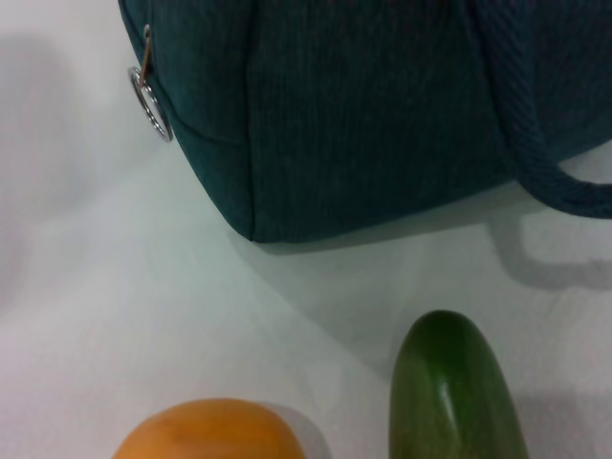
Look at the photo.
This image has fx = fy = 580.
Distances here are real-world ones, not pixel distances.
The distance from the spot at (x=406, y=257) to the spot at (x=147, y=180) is 5.4 inches.
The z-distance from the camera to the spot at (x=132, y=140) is 12.1 inches.
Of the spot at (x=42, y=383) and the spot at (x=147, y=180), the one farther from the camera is the spot at (x=147, y=180).
